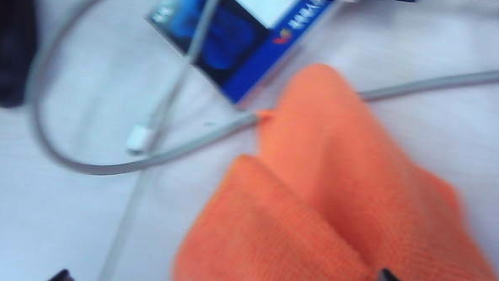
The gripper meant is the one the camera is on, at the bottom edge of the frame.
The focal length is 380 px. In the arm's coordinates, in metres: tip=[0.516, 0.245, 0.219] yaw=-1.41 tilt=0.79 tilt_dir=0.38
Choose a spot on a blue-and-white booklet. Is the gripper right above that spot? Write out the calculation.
Blue-and-white booklet: pixel (239, 24)
Spot straight below the gripper: (303, 234)
Gap right in the image ≈ -0.040 m
Gap up in the image ≈ 0.139 m
Image right, in the arm's axes = (cos(yaw), sin(yaw)) = (cos(-1.41), sin(-1.41)) = (0.160, -0.987)
Image up, in the arm's axes = (-sin(yaw), cos(yaw)) = (0.987, 0.160)
Move = gap right × image right + gap up × image up = -0.040 × (0.160, -0.987) + 0.139 × (0.987, 0.160) = (0.131, 0.062) m
Goal = tip + move = (0.516, 0.245) + (0.131, 0.062) = (0.647, 0.307) m
Distance to move = √(0.131² + 0.062²) = 0.145 m
Lined up (within 0.02 m)? 0.145 ≥ 0.02, so no
